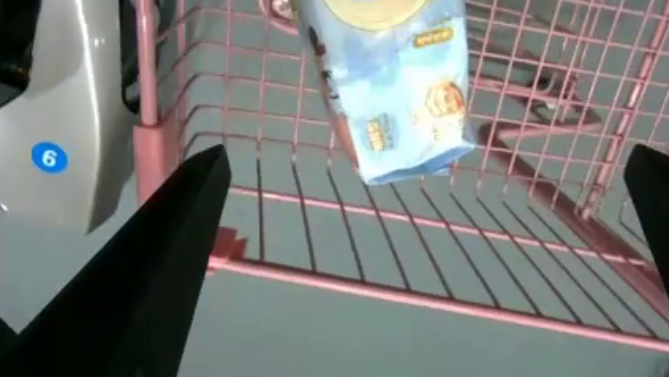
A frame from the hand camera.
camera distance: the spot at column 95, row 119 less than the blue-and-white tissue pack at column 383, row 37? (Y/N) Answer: N
